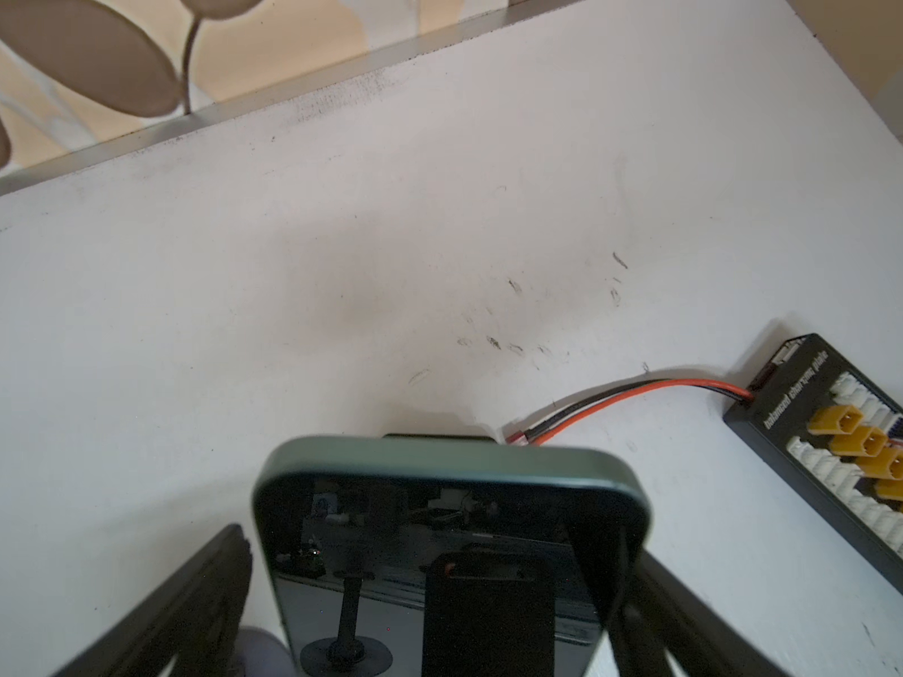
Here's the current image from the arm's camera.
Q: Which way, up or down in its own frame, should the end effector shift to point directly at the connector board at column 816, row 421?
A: Shift down.
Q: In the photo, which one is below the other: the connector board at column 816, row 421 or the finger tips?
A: The finger tips appear below the connector board at column 816, row 421 in the photo.
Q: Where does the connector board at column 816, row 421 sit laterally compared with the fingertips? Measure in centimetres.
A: From here, 21.5 cm right.
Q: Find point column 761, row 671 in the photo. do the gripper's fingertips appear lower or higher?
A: In the photo, the gripper's fingertips appear higher than point column 761, row 671.
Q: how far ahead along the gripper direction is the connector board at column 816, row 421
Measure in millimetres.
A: That'd be 103 mm.
